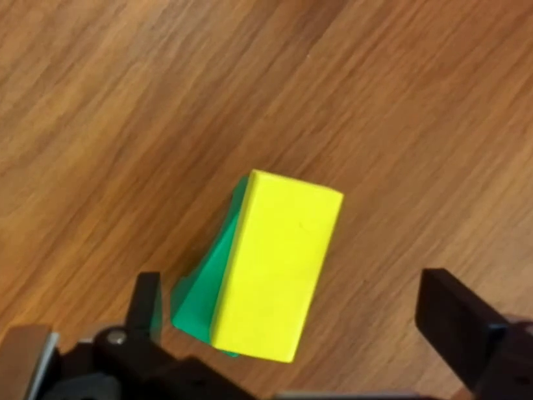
**With fingers that open to 0.062 m, is the yellow block at (x=276, y=265) narrow enough for the gripper to close around it?**
yes

**how far and which way, in camera directions (left/right, up/down, forward/back), is the yellow block at (x=276, y=265) from the green arch at (x=205, y=296)? I need it in m. Use signs: + is right and down and forward.**
+0.024, -0.012, -0.016

